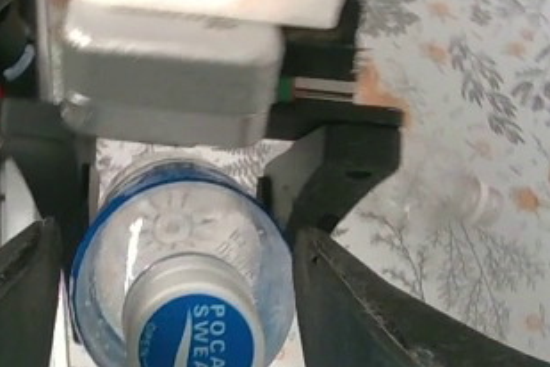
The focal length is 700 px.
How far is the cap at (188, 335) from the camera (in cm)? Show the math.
Physical size ≈ 2.9 cm
Endpoints: (127, 344), (261, 325)
Size in pixels = √((261 − 127)² + (344 − 325)²) = 135 px
Distance = focal length × physical size ÷ size in pixels = 700 × 2.9 ÷ 135 = 15.0 cm
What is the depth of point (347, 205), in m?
0.215
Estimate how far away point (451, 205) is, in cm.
50.4
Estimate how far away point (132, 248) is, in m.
0.185
